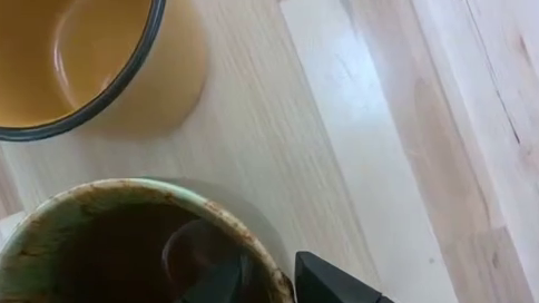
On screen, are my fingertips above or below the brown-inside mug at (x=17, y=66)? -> The fingertips appear below the brown-inside mug at (x=17, y=66) in the camera image.
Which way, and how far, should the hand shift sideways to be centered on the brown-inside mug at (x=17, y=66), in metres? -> From here, 0.122 metres to the left.
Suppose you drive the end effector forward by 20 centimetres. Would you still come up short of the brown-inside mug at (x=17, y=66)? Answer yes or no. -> no
